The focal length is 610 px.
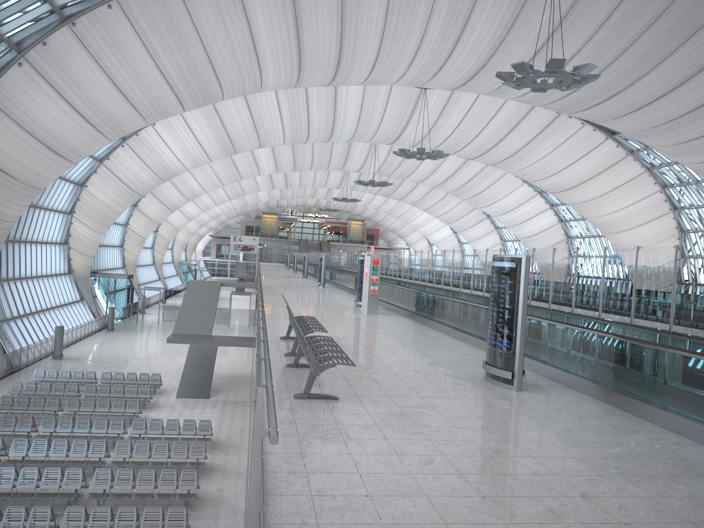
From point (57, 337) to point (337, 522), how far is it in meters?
34.4

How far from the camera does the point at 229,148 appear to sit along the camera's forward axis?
48.1 metres

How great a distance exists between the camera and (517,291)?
8452 mm

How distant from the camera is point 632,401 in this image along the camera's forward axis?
24.5 ft

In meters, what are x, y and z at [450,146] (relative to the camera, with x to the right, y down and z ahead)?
(8.31, -9.93, 51.33)

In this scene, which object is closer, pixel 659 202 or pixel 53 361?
pixel 53 361

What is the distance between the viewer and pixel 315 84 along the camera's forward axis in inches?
1347

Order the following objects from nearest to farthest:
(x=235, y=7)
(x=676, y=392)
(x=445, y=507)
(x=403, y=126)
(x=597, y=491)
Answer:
(x=445, y=507), (x=597, y=491), (x=676, y=392), (x=235, y=7), (x=403, y=126)

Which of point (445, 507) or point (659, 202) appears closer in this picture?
point (445, 507)

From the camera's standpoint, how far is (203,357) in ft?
101

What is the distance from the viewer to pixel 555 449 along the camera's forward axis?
5769mm

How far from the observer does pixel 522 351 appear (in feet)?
27.6

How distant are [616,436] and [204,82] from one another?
1071 inches

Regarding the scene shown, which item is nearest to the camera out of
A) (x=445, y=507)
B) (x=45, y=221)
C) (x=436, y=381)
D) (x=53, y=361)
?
(x=445, y=507)

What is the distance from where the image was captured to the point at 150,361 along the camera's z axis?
35165 millimetres

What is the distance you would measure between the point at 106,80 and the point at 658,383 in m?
26.0

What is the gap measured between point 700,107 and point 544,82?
41.7ft

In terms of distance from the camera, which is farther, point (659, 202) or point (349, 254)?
point (659, 202)

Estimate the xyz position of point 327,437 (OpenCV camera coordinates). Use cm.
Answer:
(-23, 162, 567)

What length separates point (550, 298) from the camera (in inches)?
514

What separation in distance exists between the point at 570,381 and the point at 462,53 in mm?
24702

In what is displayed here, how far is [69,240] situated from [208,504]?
114ft

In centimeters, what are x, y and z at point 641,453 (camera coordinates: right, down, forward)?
(276, 181, 582)
